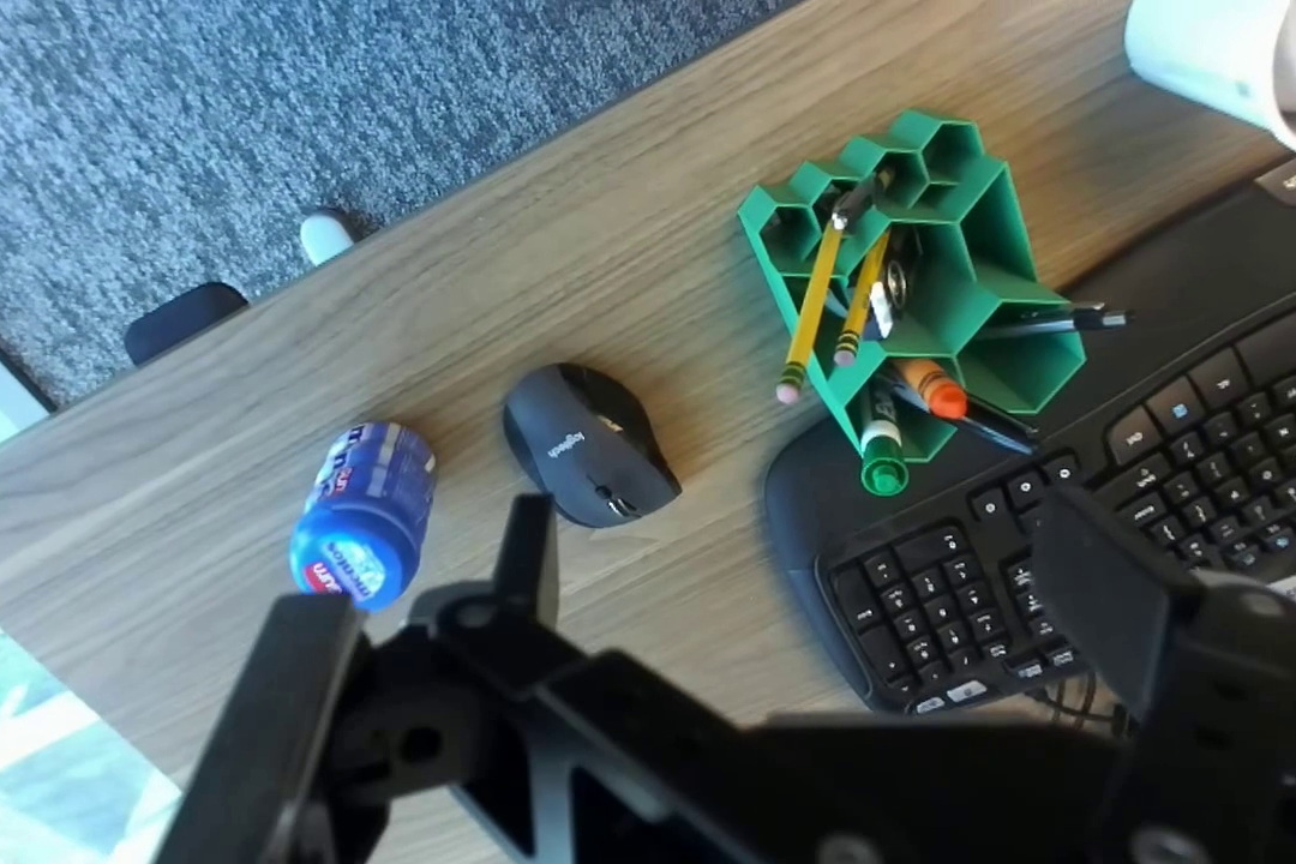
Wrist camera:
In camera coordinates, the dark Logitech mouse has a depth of 44 cm.
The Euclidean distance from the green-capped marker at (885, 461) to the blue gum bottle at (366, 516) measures 22 cm.
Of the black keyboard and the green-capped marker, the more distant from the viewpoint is the black keyboard.
